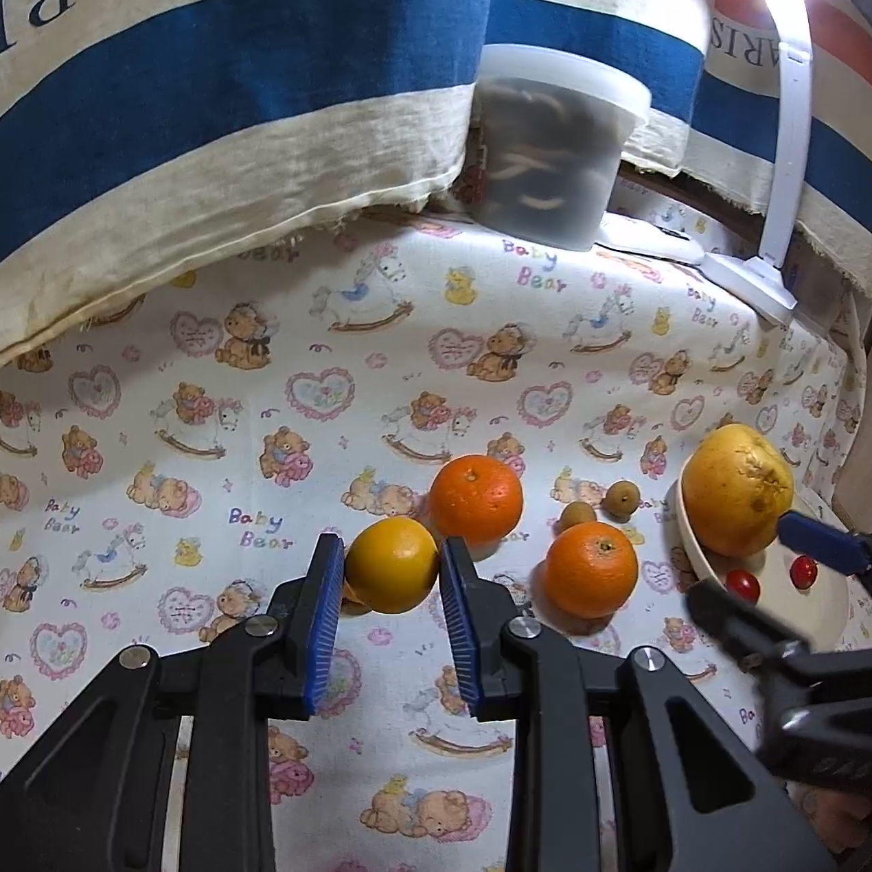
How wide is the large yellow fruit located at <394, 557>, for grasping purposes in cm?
2.5 cm.
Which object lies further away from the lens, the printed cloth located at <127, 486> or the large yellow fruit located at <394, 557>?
The printed cloth.
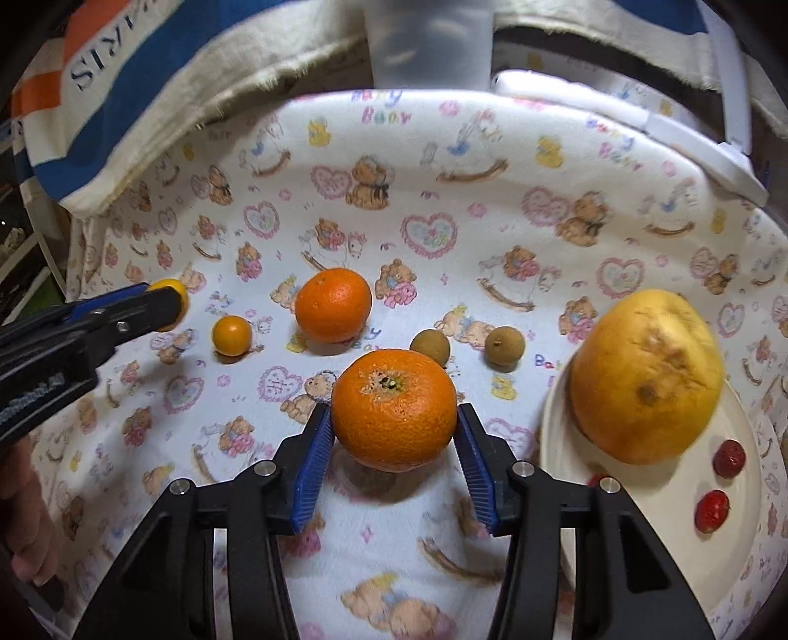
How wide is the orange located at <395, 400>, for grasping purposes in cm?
4.6 cm.
